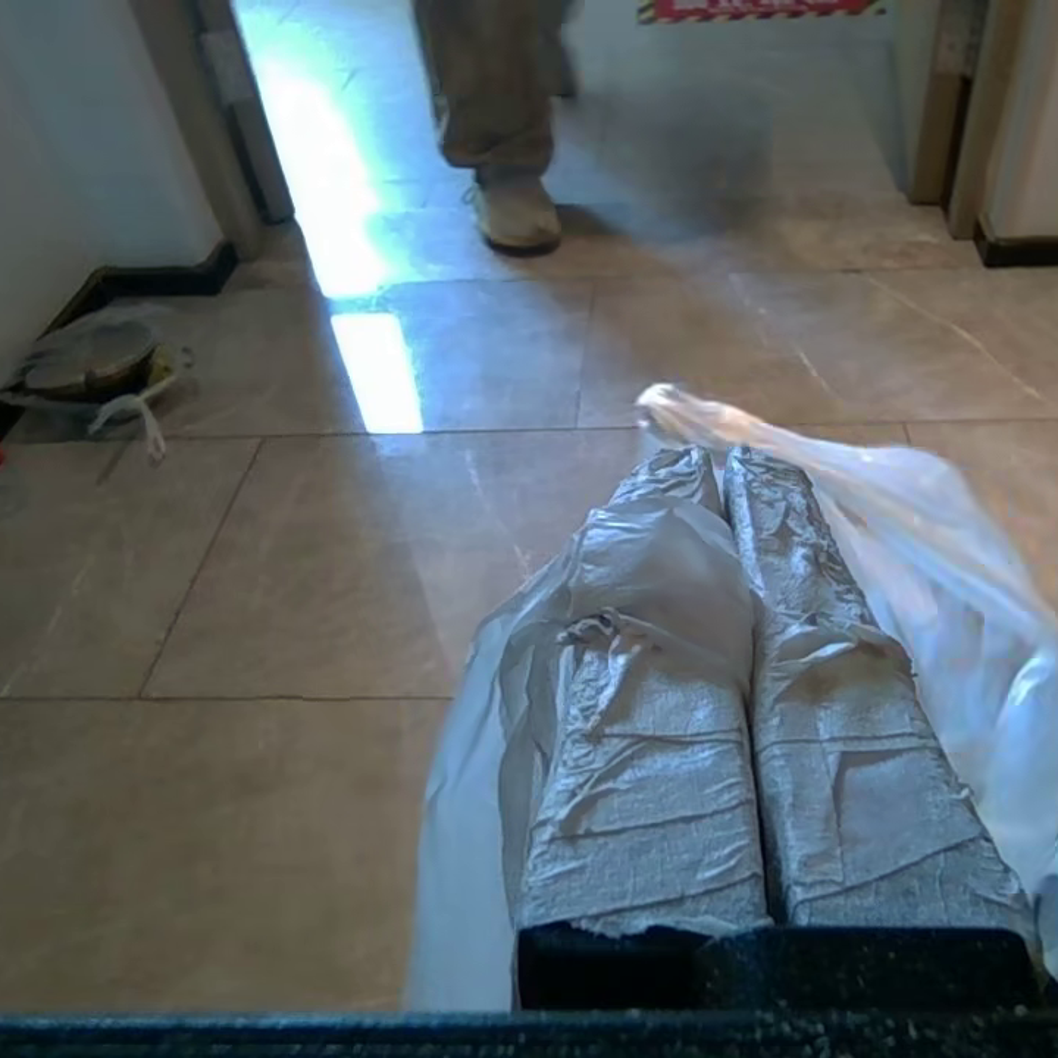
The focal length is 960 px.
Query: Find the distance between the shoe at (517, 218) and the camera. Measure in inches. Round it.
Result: roughly 60 in
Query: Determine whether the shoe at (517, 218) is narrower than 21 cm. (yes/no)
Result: yes
